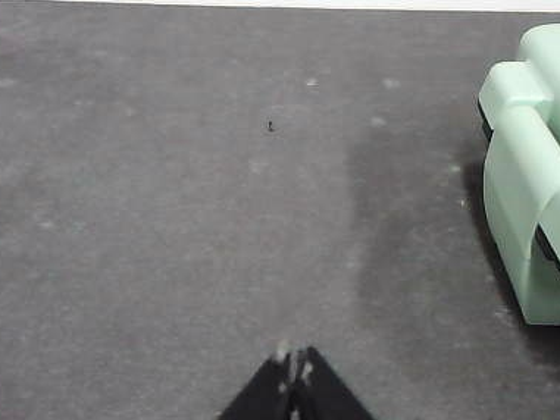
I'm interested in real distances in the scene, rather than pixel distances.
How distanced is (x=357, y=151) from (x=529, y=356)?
0.616ft

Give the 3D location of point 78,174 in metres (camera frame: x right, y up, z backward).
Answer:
(-0.121, 0.022, -0.406)

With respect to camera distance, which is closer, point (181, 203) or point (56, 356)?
point (56, 356)

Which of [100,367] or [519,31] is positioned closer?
[100,367]

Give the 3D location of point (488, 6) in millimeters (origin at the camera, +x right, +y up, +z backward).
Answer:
(216, 211, -688)

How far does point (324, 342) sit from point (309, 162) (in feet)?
0.52

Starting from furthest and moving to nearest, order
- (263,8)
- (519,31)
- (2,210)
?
(263,8)
(519,31)
(2,210)

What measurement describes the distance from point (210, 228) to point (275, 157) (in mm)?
86

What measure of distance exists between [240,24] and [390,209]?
338mm

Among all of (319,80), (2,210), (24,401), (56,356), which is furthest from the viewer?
(319,80)

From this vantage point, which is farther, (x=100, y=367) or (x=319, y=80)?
(x=319, y=80)

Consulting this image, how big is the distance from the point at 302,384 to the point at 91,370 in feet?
0.63

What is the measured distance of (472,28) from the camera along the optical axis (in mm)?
633

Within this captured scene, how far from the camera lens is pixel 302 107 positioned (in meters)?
0.49

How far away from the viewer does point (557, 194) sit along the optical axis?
0.25 m

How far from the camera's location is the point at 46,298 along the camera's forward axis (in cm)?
31.3

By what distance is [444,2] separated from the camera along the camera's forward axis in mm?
687

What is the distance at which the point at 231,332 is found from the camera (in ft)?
0.97

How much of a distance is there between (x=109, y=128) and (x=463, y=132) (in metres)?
0.24

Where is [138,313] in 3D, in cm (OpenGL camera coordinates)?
(-6.4, -4.7, -30.4)

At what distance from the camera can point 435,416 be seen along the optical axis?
256 millimetres

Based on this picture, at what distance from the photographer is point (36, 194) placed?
0.39 meters

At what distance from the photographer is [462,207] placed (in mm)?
377
